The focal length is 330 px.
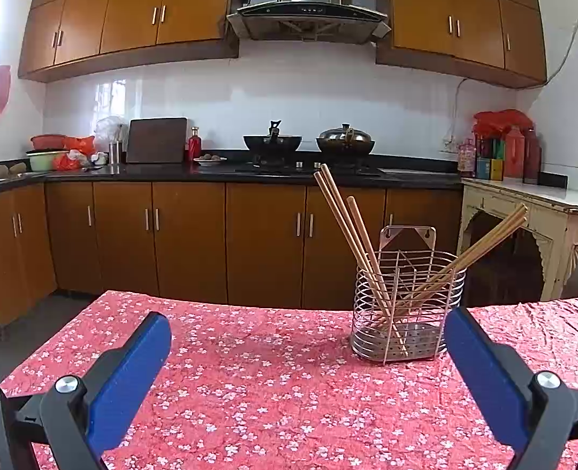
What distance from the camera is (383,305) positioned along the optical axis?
38.4 centimetres

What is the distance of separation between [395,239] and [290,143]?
2.279 feet

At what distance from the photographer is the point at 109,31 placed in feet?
4.731

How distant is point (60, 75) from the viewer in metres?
1.722

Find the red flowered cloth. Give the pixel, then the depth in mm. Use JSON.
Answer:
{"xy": [278, 411], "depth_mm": 306}

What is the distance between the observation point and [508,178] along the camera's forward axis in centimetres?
161.9

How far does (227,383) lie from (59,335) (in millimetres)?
264

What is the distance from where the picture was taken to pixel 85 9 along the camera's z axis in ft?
4.575

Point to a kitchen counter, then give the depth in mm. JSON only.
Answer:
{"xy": [203, 175], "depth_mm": 1454}

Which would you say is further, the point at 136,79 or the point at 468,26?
the point at 136,79

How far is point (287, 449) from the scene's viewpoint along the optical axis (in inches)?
10.09

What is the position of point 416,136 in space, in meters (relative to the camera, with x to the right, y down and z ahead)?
(0.799, -0.615, 1.901)

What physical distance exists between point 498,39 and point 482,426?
2.019m

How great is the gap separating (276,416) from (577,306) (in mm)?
628

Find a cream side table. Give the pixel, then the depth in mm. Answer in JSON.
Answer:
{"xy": [572, 213], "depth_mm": 668}

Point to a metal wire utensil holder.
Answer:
[407,308]

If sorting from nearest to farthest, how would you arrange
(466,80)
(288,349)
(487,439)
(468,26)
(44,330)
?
(487,439) < (288,349) < (44,330) < (468,26) < (466,80)

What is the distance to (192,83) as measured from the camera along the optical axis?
6.107 ft

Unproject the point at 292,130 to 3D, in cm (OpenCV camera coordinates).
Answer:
(1.7, -62.5, 191.6)

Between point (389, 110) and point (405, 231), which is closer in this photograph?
point (405, 231)

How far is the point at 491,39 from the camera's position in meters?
1.391
